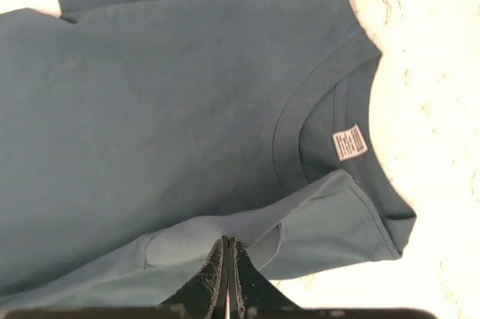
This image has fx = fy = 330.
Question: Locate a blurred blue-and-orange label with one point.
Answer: I can't answer that: there isn't a blurred blue-and-orange label in the photo.

